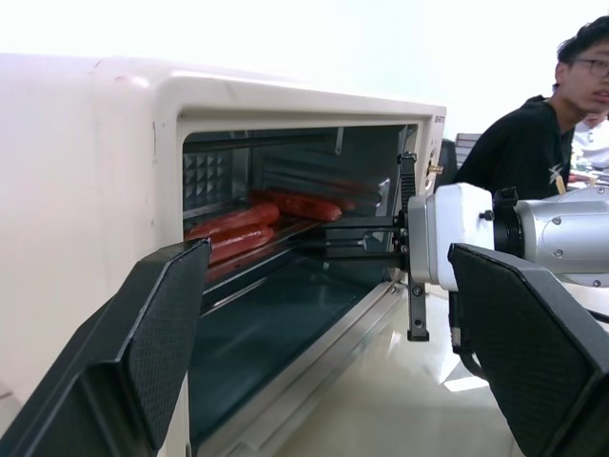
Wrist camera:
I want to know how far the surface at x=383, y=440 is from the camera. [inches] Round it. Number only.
9
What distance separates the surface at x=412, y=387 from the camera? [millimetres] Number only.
282
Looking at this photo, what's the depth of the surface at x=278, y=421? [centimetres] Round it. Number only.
22
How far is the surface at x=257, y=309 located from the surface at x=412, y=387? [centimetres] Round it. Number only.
14
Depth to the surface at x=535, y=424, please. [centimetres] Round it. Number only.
7
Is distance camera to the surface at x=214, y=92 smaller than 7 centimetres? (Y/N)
N
